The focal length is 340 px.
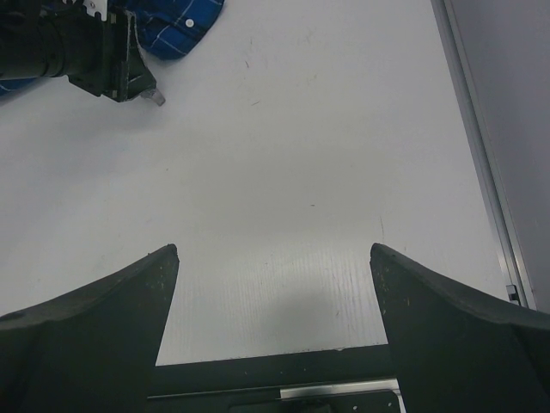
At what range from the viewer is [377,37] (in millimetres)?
499

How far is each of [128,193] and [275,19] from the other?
1.141ft

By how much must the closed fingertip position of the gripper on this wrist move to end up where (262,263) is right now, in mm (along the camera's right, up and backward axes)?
(-16, -51, -286)

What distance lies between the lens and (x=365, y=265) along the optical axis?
424 millimetres

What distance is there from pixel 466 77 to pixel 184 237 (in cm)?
45.9

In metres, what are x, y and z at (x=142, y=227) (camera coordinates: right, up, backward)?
(-0.184, -0.023, -0.461)

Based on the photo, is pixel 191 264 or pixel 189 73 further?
pixel 189 73

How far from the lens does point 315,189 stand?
1.484 ft

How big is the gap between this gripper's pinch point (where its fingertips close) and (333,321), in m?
0.30

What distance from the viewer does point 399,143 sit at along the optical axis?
1.501 feet

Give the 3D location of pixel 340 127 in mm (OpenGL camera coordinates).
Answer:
(91, 116, -470)

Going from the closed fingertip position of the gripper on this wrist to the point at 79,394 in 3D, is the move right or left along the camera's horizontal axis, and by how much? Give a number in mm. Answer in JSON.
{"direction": "left", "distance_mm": 44}

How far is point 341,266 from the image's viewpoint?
0.43 meters

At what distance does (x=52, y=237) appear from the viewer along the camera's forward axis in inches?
18.49

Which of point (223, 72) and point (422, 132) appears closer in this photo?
point (422, 132)

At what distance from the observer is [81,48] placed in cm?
34.4

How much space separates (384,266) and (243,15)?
52.7 centimetres

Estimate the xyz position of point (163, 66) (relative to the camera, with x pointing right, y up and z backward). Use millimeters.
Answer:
(-175, 224, -519)

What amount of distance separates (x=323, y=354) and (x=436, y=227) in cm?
21.4

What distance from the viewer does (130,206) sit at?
0.47 meters

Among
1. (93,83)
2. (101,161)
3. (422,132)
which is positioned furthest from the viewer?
(101,161)

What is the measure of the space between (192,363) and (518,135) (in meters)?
0.50

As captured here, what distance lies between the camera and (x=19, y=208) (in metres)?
0.48

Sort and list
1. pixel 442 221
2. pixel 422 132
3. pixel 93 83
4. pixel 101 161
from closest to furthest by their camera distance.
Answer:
1. pixel 93 83
2. pixel 442 221
3. pixel 422 132
4. pixel 101 161

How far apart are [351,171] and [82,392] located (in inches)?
16.36

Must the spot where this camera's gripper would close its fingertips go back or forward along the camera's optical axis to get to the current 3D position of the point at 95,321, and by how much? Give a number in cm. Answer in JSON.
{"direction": "back", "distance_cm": 6.7}

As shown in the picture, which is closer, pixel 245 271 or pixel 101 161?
pixel 245 271
